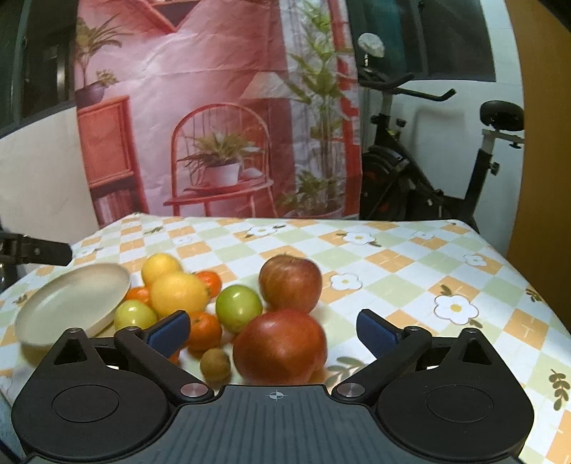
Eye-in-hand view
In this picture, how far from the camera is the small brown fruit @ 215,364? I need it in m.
0.195 m

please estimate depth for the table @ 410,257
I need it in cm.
35.9 cm

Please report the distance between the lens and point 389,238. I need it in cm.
42.5 cm

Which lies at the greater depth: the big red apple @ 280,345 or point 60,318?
point 60,318

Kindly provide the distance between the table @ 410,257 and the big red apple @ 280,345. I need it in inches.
11.0 in

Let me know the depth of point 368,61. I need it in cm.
137.2 cm

